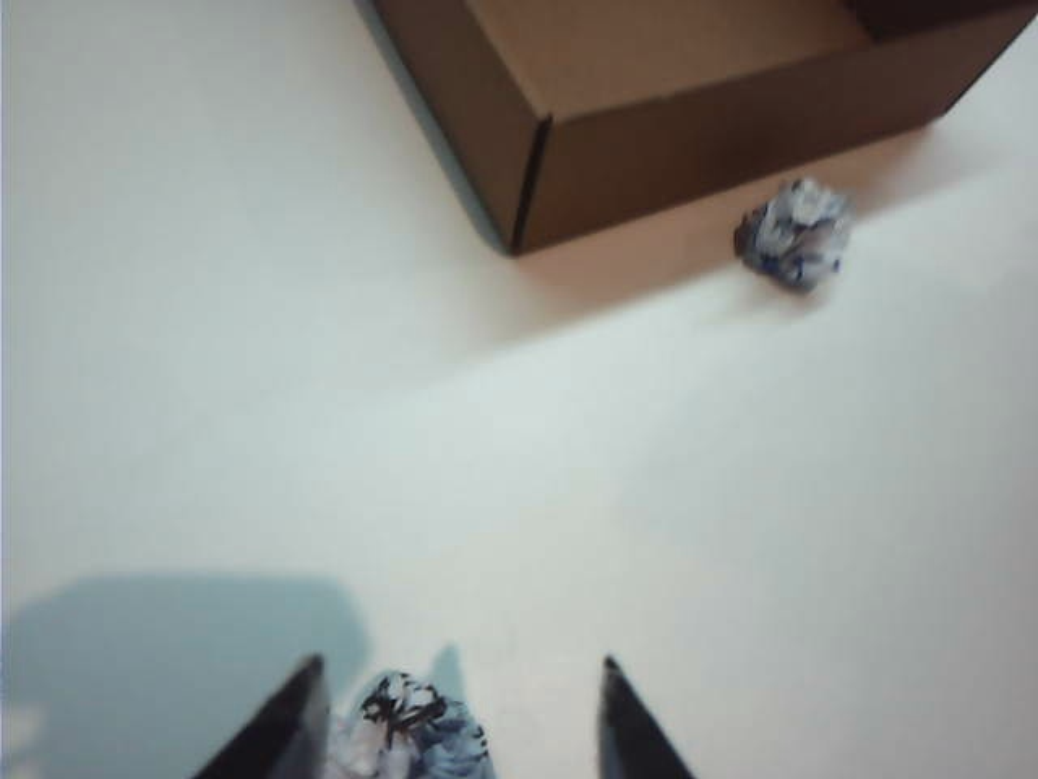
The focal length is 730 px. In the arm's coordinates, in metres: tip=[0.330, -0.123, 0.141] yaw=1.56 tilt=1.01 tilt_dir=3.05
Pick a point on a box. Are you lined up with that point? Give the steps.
Box: pixel (589, 114)
Going straight down, the gripper lands at: (441, 732)
Offset right in the image: about 0.026 m
Offset up in the image: about 0.148 m
Image right, in the arm's axes = (cos(yaw), sin(yaw)) = (cos(1.56), sin(1.56)) = (0.011, 1.000)
Image up, in the arm's axes = (-sin(yaw), cos(yaw)) = (-1.000, 0.011)
Move = offset right * image right + offset up * image up = 0.026 * (0.011, 1.000) + 0.148 * (-1.000, 0.011) = (-0.148, 0.028) m
New position = tip + move = (0.330, -0.123) + (-0.148, 0.028) = (0.182, -0.095) m
Distance to move = sqrt((-0.148)^2 + 0.028^2) = 0.151 m
Lined up (within 0.02 m)? 0.151 >= 0.02, so no
